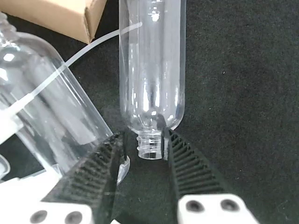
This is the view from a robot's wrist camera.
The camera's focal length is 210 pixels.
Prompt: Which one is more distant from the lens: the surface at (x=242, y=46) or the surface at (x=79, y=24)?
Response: The surface at (x=242, y=46) lies farther out.

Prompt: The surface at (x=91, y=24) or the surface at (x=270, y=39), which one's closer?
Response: That would be the surface at (x=91, y=24).

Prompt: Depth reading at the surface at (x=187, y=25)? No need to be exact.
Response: The camera is 0.16 m from the surface at (x=187, y=25).

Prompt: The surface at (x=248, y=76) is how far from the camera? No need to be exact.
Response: Maybe 0.17 m.

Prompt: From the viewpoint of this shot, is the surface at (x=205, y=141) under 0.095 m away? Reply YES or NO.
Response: NO

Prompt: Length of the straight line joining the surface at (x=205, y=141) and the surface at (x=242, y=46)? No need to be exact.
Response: Looks like 0.08 m.

